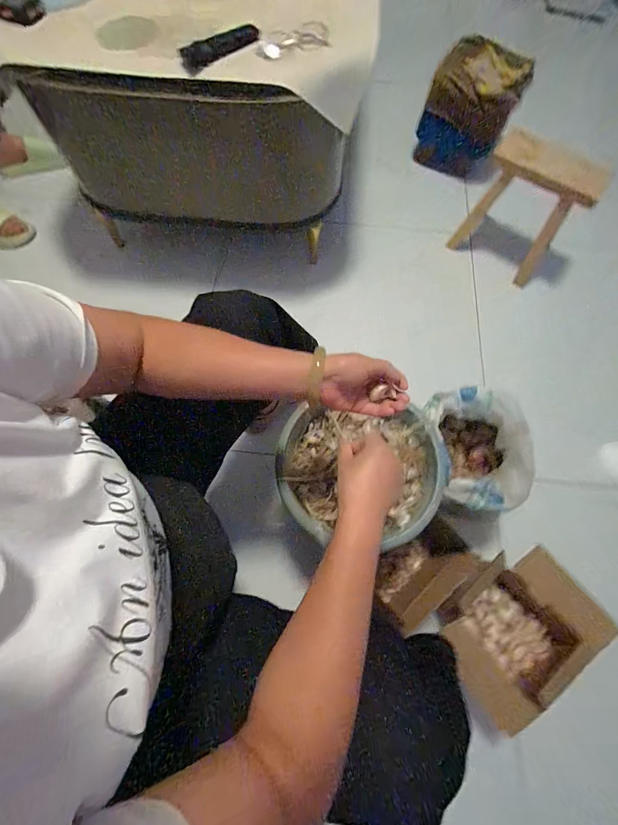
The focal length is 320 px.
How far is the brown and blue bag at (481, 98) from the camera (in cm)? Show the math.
Edge pixels: (498, 43), (435, 170)
Physical size ~ 43.8 cm
Size in the image = sqrt((498 - 435)**2 + (170 - 43)**2) = 142 px
Depth = focal length * physical size / size in the image = 320 * 43.8 / 142 = 98.7 cm
